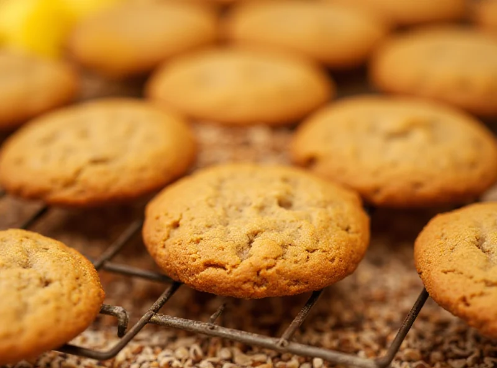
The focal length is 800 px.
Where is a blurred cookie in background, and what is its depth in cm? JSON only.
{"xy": [240, 87], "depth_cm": 31.2}
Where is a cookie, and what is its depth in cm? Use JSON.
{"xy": [256, 231], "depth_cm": 23.4}
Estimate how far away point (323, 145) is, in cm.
28.2
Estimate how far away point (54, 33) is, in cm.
38.6
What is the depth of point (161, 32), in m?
0.366
